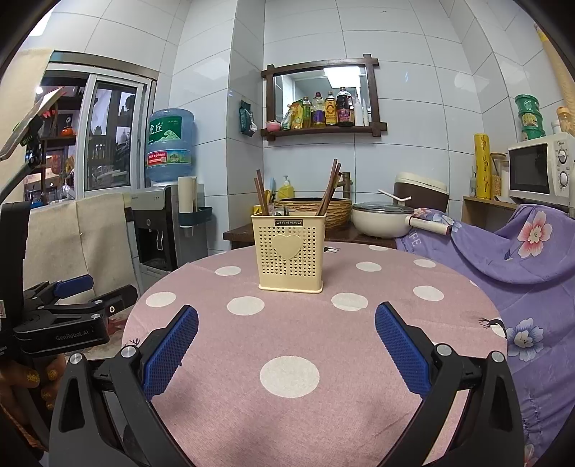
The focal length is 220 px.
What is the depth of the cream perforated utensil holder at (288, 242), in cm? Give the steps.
Real size ≈ 13.1 cm
Opposite edges: (256, 250), (323, 253)
Size in the image = sqrt((323 - 256)^2 + (253 - 250)^2) = 67 px
Distance = focal length * real size / size in the image = 220 * 13.1 / 67 = 43.0 cm
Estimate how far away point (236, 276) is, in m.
0.525
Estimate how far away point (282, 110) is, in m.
1.269
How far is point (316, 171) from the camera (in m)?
1.284
